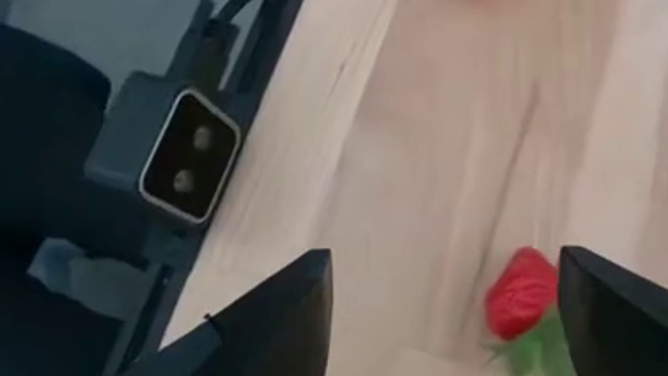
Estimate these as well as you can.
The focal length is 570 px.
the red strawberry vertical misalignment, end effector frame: 44 mm down
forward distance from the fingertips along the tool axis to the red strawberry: 60 mm
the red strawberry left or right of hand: Right
